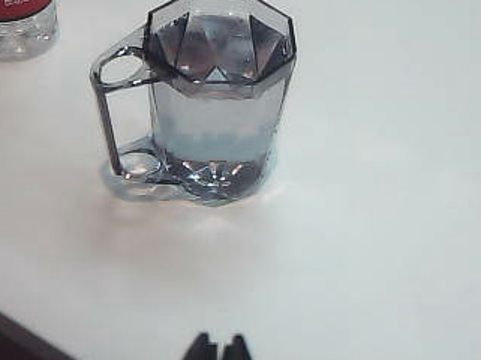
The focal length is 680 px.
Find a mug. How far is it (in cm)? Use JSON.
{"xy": [215, 51], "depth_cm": 38.8}
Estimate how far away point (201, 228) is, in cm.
39.0
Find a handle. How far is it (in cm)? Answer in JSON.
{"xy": [132, 47], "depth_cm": 34.4}
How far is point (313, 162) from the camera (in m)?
0.437
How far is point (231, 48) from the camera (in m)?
0.387
